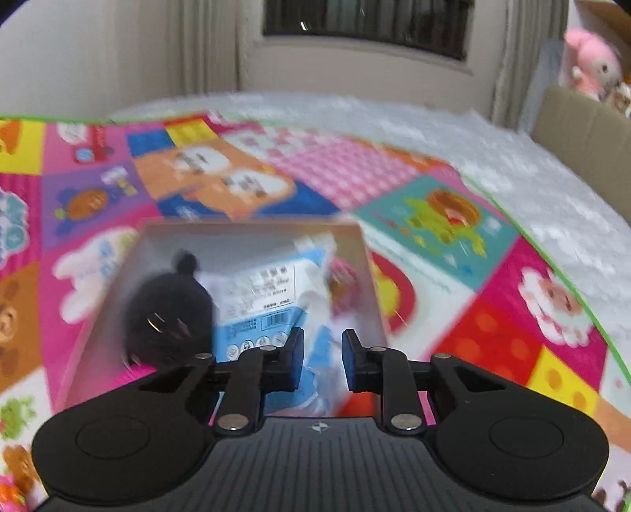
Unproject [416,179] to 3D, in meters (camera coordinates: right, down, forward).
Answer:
(0.163, -0.145, 0.458)

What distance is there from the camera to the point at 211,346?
0.161m

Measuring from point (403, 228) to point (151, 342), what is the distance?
0.993ft

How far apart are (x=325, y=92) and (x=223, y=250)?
1857 mm

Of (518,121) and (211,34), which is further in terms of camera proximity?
(518,121)

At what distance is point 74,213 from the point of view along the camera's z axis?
0.347 m

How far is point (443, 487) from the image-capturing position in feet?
0.121

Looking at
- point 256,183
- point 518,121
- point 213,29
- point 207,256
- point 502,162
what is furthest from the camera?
point 518,121

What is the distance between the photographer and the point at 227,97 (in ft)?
3.161

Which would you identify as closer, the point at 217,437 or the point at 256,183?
the point at 217,437

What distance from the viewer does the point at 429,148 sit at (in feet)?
2.022

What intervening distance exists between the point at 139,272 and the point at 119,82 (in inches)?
54.86

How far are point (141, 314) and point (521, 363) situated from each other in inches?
12.06

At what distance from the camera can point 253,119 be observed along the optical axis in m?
0.677

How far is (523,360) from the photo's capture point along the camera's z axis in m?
0.215

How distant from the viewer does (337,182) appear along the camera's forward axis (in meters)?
0.429

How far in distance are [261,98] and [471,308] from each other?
3.215ft

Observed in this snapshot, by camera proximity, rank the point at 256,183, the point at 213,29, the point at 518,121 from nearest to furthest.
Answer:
the point at 256,183, the point at 213,29, the point at 518,121

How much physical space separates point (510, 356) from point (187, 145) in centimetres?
64.0

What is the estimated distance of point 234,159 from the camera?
1.604 ft

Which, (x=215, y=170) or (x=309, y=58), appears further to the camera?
(x=309, y=58)

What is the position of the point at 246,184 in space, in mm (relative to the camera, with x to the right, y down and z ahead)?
(-107, -122, 418)

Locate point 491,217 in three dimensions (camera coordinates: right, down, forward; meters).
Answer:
(0.267, -0.075, 0.396)
